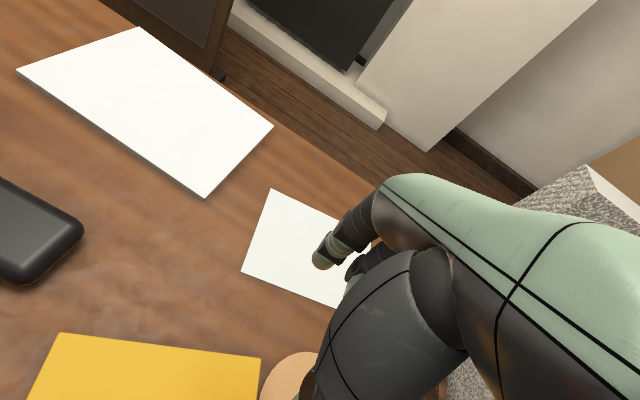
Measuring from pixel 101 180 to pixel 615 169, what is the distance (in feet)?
7.632

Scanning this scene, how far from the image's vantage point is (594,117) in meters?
1.815

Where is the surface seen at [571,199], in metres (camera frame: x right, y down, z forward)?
(0.676, -0.001, 0.874)

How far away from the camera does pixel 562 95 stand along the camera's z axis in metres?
1.789

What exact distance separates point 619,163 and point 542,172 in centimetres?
39.6

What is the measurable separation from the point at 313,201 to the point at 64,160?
1.262 ft

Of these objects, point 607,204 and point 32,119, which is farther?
point 607,204

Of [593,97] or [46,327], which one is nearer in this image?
[46,327]

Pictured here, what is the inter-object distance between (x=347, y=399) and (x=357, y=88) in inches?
69.84

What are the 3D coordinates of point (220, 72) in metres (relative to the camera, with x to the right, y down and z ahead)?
(-0.404, -0.518, 1.321)

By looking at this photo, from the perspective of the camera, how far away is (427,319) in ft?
0.279

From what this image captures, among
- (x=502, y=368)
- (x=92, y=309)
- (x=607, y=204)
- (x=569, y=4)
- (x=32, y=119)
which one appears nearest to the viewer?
(x=502, y=368)

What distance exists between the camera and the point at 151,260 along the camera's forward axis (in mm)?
428

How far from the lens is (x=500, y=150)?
2.107 metres

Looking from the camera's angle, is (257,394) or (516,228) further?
(257,394)

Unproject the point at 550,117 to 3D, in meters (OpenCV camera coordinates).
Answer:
(1.334, -0.478, 1.883)

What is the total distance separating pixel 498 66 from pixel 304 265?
1.436 metres

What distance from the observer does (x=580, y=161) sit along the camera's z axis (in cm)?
200.2

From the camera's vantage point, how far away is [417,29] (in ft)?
4.800

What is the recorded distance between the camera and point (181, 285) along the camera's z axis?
0.429 m

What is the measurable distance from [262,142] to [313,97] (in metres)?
1.059

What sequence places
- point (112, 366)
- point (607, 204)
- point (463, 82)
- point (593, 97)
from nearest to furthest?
point (112, 366)
point (607, 204)
point (463, 82)
point (593, 97)

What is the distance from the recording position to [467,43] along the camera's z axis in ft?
4.729
